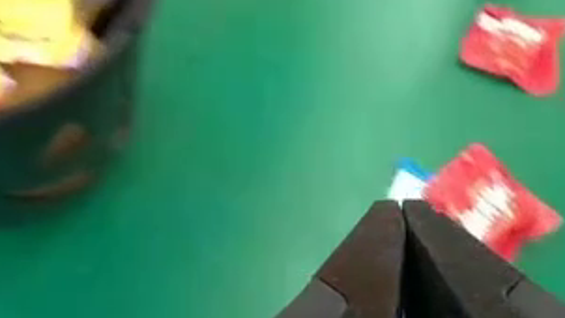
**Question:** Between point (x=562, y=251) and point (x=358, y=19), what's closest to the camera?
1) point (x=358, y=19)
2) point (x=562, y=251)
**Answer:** 2

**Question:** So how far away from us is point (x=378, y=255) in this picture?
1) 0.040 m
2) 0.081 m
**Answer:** 2

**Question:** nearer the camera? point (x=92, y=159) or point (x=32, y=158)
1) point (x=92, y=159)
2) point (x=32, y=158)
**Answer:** 2

